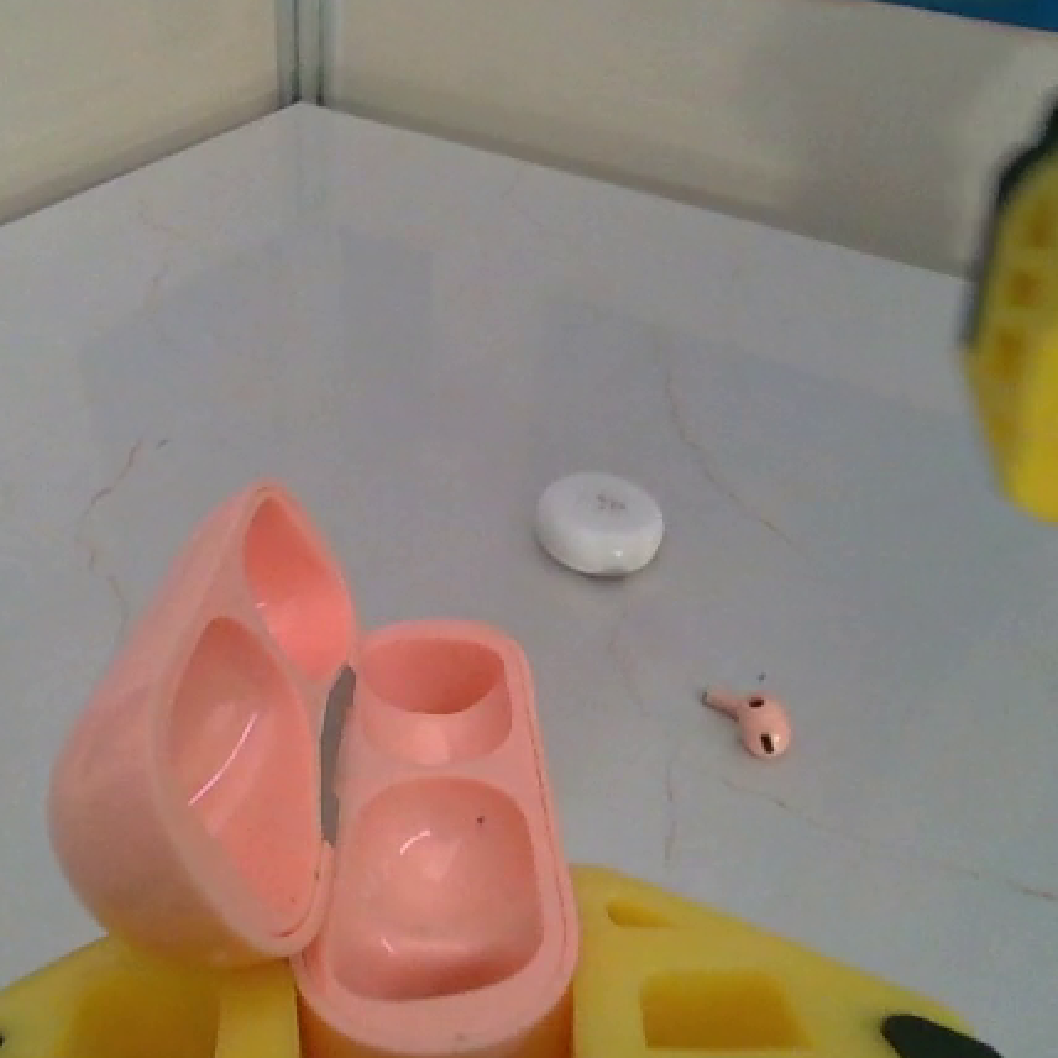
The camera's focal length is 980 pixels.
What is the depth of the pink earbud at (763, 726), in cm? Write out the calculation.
Physical span ~ 2.3 cm
Endpoints: (736, 695), (785, 751)
Span in pixels = sqrt((785 - 736)**2 + (751 - 695)**2) = 74 px
Depth = focal length * physical span / span in pixels = 980 * 2.3 / 74 = 30.5 cm
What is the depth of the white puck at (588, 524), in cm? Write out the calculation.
Physical span ~ 4.8 cm
Endpoints: (537, 524), (663, 524)
Span in pixels = 663 - 537 = 126 px
Depth = focal length * physical span / span in pixels = 980 * 4.8 / 126 = 37.3 cm
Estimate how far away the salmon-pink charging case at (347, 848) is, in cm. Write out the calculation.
Physical span ~ 3.9 cm
Endpoints: (99, 685), (568, 993)
Span in pixels = sqrt((568 - 99)**2 + (993 - 685)**2) = 561 px
Depth = focal length * physical span / span in pixels = 980 * 3.9 / 561 = 6.8 cm
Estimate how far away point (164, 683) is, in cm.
6.7
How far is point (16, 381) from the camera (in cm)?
45.0
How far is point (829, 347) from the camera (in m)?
0.52
